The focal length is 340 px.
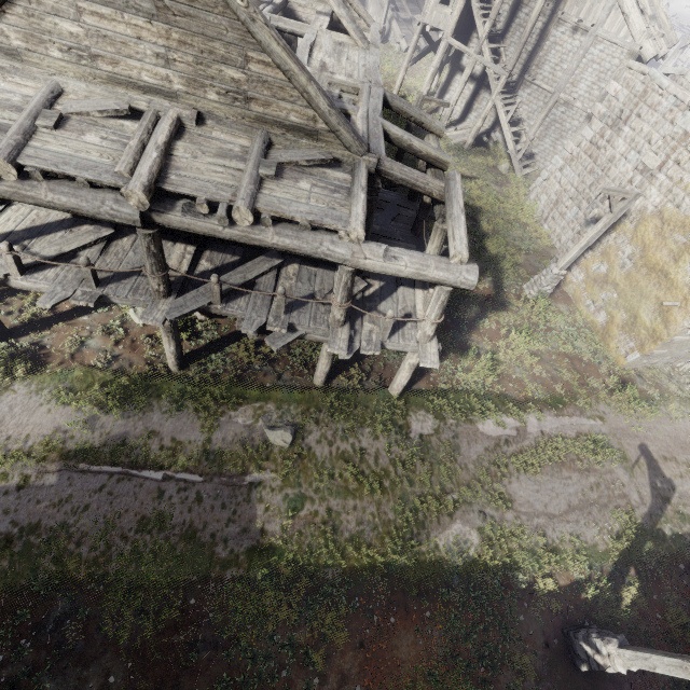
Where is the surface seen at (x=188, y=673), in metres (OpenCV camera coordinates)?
(-3.08, 6.45, 6.77)

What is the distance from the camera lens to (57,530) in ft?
24.3

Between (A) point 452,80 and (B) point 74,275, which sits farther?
(A) point 452,80

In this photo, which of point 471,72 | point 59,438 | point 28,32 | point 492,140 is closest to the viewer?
point 28,32

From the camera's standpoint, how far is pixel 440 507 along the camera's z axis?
30.5ft

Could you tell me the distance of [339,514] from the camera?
28.9 feet

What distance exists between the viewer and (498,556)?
356 inches

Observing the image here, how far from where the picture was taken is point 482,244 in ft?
57.3

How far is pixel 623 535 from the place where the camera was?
9.91 metres

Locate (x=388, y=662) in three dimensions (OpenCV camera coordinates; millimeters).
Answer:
(945, 6870, 7465)

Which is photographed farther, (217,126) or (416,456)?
(416,456)

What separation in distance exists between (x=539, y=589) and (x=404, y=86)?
32966mm

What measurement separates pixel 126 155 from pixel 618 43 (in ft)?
81.6

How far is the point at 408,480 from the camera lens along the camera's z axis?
9.67m

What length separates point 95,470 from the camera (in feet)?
27.0

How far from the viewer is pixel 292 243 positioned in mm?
7133

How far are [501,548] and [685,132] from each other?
578 inches

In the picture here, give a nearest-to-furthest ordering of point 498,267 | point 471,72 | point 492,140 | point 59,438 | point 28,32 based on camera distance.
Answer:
point 28,32 → point 59,438 → point 498,267 → point 471,72 → point 492,140

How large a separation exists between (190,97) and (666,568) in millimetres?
17014

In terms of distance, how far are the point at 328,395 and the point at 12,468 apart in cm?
774

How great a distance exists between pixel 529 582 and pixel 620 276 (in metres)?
11.7

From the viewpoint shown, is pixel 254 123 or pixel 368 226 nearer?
pixel 254 123

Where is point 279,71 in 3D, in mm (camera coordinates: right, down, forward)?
(-1282, -5372, 6781)
